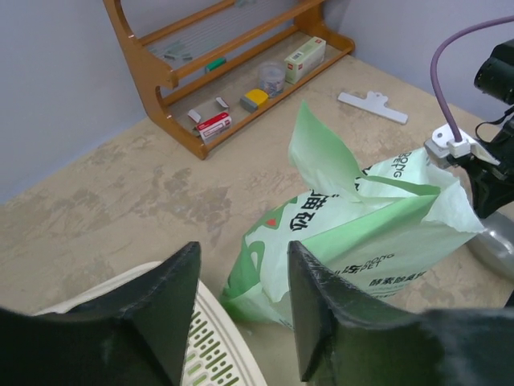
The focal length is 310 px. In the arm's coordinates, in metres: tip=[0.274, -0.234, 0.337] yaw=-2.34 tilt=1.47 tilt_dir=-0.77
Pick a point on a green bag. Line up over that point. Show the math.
Green bag: pixel (379, 224)
Spot straight below the gripper: (264, 361)
Error right in the picture ≈ 0.083 m
Error up in the picture ≈ 0.036 m
Picture right, in the arm's axes = (cos(yaw), sin(yaw)) = (cos(-2.34), sin(-2.34)) = (-0.696, -0.718)
Picture up, in the arm's axes = (-sin(yaw), cos(yaw)) = (0.718, -0.696)
Move = error right × picture right + error up × picture up = 0.083 × (-0.696, -0.718) + 0.036 × (0.718, -0.696) = (-0.032, -0.085) m
Target = tip + move = (0.274, -0.234) + (-0.032, -0.085) = (0.242, -0.319) m
Length of the move = √((-0.032)² + (-0.085)²) = 0.091 m
Lined up already (within 0.02 m)? 0.091 ≥ 0.02, so no
